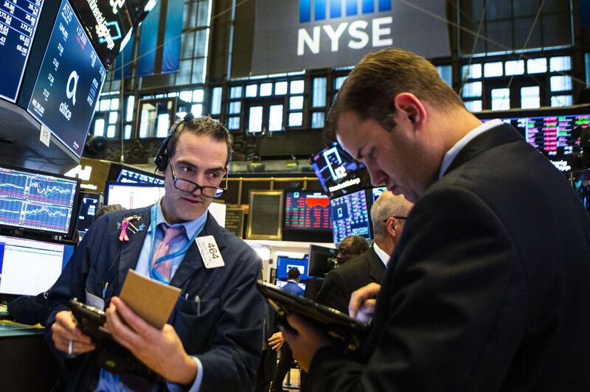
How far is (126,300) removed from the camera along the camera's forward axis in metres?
1.17

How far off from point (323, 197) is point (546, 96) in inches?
303

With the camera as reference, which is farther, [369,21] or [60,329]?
[369,21]

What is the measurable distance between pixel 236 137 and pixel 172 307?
1473 cm

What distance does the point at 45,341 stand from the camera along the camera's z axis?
1.91 meters

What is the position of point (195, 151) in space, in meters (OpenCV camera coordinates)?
(-0.39, -0.17, 1.85)

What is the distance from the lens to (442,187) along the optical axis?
85cm

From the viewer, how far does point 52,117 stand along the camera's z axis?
303 centimetres

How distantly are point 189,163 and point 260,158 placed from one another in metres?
13.1

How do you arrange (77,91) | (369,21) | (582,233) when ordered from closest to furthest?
(582,233)
(77,91)
(369,21)

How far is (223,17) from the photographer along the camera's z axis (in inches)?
650

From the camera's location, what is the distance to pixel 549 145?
4164 mm

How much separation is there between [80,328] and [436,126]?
1.13 m

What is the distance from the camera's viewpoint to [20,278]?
268 cm

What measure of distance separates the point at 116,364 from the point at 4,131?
2.27 m

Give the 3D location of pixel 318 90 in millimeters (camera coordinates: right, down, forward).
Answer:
(793, -3502, 15594)

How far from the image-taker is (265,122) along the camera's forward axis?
1598cm

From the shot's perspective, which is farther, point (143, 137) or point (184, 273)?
point (143, 137)

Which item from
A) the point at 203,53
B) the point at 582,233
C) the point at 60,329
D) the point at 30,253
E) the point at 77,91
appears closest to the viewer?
the point at 582,233

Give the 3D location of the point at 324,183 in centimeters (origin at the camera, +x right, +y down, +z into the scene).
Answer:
(40, -16, 637)

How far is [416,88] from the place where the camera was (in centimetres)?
109

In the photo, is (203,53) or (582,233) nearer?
(582,233)

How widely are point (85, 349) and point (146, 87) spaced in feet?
54.0
